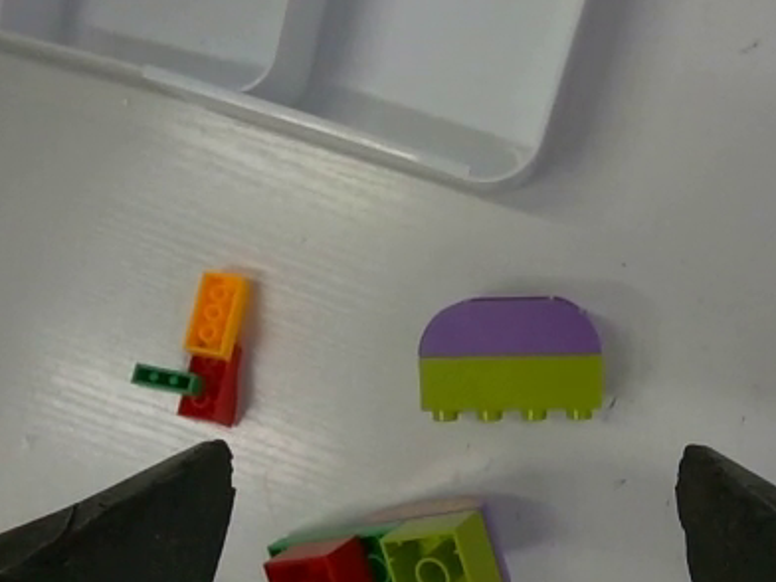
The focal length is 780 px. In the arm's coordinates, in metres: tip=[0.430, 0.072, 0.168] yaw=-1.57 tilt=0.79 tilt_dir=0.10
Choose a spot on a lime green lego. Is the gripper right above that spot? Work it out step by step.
Lime green lego: at (444, 565)
Spot straight below the gripper: (502, 383)
Offset right in the image ≈ -0.018 m
Offset up in the image ≈ -0.059 m
Image right, in the arm's axes = (cos(yaw), sin(yaw)) = (cos(-1.57), sin(-1.57)) = (0.001, -1.000)
Image up, in the arm's axes = (-sin(yaw), cos(yaw)) = (1.000, 0.001)
Move = offset right × image right + offset up × image up = -0.018 × (0.001, -1.000) + (-0.059) × (1.000, 0.001) = (-0.059, 0.018) m
Goal = tip + move = (0.430, 0.072) + (-0.059, 0.018) = (0.371, 0.090) m
Distance to move = √((-0.059)² + 0.018²) = 0.062 m
Lined up (within 0.02 m)? 0.062 ≥ 0.02, so no
